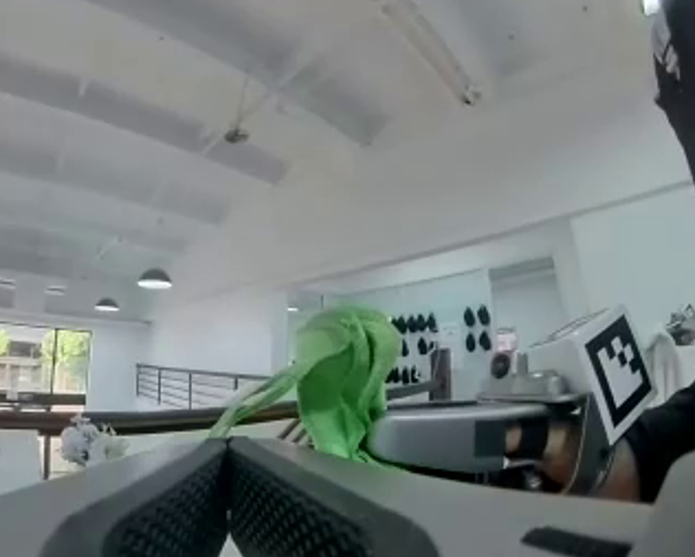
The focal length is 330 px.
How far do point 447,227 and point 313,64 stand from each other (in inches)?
72.60

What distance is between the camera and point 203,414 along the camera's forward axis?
1.10 meters

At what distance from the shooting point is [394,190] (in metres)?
3.48

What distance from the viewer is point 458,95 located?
9.619 feet

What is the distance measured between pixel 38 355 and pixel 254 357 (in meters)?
4.33

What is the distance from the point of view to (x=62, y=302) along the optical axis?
4671mm

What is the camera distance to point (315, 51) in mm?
2519

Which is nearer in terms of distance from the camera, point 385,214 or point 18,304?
point 385,214

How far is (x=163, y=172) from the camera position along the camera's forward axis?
362.4cm

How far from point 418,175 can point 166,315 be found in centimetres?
498.9

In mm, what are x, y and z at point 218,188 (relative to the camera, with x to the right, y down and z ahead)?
(-1676, -1250, 4190)

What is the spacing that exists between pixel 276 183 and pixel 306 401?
14.419 feet

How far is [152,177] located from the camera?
3646 millimetres

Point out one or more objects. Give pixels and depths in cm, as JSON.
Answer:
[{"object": "green cloth", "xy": [342, 375], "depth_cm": 15.0}]

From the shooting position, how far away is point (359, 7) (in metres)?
2.15

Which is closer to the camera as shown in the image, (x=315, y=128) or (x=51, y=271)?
(x=315, y=128)

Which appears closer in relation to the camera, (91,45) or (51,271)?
(91,45)

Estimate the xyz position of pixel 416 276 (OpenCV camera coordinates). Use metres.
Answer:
(0.972, -0.031, 4.896)
